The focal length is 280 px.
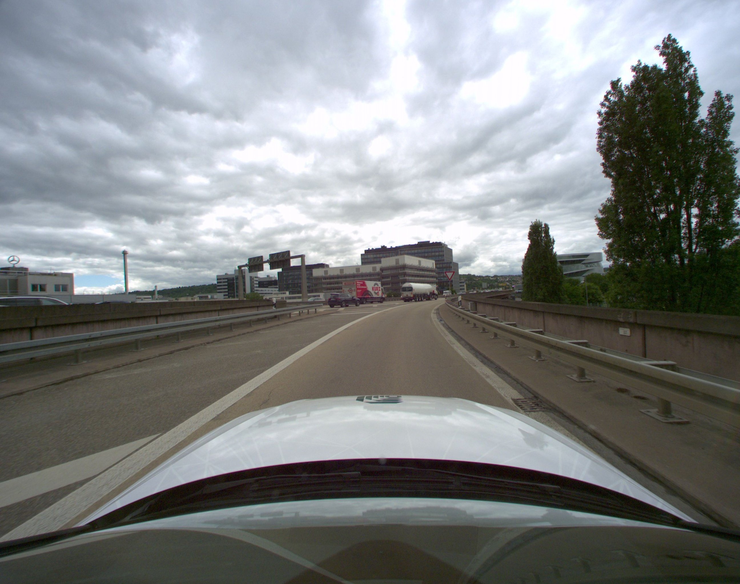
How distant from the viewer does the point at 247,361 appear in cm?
637

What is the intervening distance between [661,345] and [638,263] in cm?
1568

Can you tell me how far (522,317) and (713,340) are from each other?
537cm

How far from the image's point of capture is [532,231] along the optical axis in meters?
52.1

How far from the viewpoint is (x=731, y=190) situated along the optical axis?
47.4 ft

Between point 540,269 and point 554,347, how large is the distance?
2136 inches

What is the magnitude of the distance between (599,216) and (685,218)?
390 centimetres

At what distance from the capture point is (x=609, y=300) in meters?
16.9

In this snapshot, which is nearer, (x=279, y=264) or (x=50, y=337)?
(x=50, y=337)

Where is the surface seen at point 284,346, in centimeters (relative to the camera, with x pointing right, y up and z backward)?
(-266, -163, -810)

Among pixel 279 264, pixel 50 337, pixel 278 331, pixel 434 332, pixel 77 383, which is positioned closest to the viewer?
pixel 77 383

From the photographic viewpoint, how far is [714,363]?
11.4ft

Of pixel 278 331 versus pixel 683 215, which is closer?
pixel 278 331

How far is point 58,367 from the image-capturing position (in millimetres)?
5730

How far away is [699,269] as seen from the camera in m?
15.1

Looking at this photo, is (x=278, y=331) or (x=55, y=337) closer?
(x=55, y=337)

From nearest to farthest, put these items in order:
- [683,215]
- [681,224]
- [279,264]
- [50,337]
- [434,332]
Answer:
1. [50,337]
2. [434,332]
3. [683,215]
4. [681,224]
5. [279,264]

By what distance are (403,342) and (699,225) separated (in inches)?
694

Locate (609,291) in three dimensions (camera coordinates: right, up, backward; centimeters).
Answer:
(1584, -6, -1870)

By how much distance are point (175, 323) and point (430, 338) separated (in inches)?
305

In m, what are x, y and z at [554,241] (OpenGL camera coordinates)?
(33.05, 8.90, -51.06)

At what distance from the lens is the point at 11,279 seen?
5446cm

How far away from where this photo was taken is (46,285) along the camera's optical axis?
5753cm
